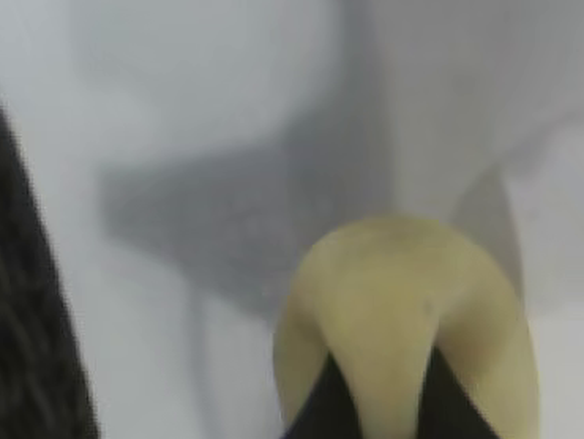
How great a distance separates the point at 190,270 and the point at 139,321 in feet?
0.084

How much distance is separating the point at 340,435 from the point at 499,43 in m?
0.086

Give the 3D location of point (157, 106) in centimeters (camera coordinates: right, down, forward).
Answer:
(-3.3, -2.7, 20.0)

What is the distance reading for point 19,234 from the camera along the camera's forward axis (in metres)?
0.227

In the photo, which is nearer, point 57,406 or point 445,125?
point 445,125

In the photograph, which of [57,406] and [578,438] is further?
[57,406]

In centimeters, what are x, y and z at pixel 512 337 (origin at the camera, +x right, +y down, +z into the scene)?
(4.3, 2.3, 15.5)

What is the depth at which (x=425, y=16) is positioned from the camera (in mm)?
155

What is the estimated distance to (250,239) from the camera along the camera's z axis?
19.5 cm

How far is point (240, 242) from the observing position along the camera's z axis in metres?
0.197

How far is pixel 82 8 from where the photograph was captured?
20.6cm

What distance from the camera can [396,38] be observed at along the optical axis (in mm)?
160

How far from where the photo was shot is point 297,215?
0.605ft

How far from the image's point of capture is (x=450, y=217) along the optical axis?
0.162 m

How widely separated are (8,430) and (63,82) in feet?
0.292

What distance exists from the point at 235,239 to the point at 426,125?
0.196ft

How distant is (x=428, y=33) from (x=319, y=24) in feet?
0.083

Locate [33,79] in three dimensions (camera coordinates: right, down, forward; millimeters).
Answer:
(-68, -37, 221)

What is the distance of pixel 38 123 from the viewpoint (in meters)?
0.225

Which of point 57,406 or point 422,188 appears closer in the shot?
point 422,188

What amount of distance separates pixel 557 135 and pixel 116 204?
0.119m
